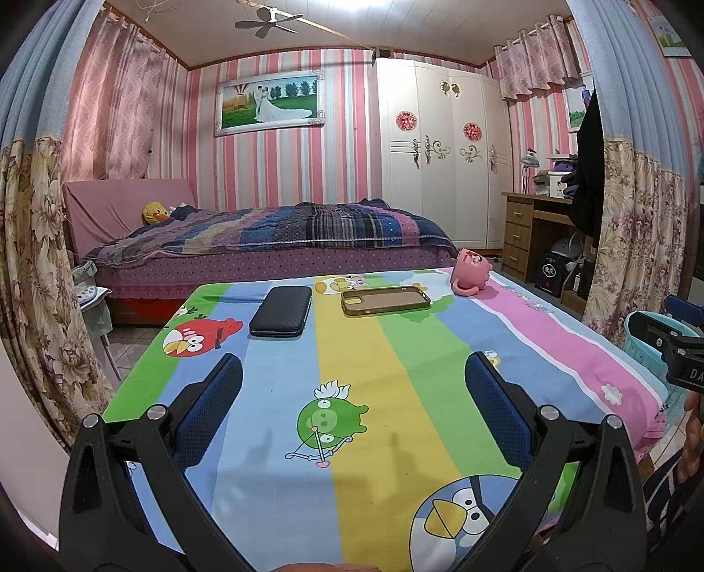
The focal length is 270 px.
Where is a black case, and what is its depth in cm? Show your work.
Location: (282, 314)
Endpoints: (256, 311), (308, 311)
Size in the image = 308 - 256 = 52 px
True size ≈ 8.4 cm
Distance = focal length × true size / size in the image = 270 × 8.4 / 52 = 43.6 cm
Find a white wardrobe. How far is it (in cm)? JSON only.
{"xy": [445, 152], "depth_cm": 246.4}
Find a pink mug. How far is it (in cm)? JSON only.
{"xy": [470, 275], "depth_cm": 49.9}
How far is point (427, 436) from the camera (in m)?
0.204
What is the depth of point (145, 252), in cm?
116.4
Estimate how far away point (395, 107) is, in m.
2.291
